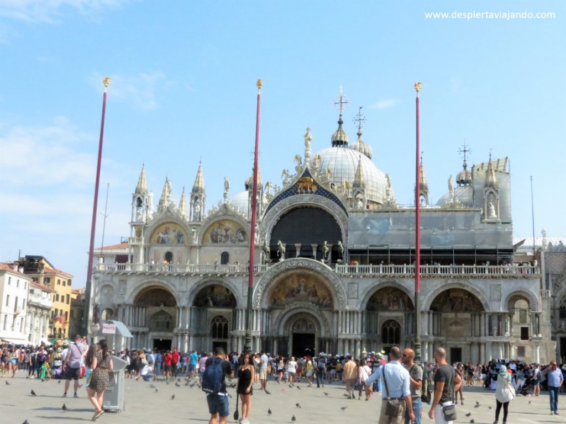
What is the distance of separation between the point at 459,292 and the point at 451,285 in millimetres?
1836

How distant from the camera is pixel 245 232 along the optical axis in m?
52.1

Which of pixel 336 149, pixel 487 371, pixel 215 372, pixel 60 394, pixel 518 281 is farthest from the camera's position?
pixel 336 149

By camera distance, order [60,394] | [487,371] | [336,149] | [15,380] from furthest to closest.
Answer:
[336,149], [487,371], [15,380], [60,394]

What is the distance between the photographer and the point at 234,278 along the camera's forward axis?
4969 cm

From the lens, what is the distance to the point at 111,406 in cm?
1758

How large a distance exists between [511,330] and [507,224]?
724 centimetres

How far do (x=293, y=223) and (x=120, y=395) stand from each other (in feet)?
114

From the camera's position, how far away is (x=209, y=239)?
52.9 m

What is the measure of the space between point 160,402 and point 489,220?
3333 centimetres

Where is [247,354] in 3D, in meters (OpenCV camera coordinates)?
(-0.91, 3.69, 18.84)

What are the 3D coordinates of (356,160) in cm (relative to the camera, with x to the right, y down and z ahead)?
(661, -462, 6562)

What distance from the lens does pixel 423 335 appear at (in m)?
45.7

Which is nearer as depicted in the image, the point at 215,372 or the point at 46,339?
the point at 215,372

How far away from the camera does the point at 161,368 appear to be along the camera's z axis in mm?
45938

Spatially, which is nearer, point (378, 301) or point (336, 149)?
point (378, 301)

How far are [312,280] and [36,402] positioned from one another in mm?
31481

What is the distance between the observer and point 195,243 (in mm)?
52656

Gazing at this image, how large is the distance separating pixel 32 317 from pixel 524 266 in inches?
1759

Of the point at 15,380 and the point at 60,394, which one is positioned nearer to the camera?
the point at 60,394

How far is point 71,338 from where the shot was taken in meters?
76.4

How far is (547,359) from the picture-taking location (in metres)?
52.3

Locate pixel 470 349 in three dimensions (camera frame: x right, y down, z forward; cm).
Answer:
(1214, 892, 4719)
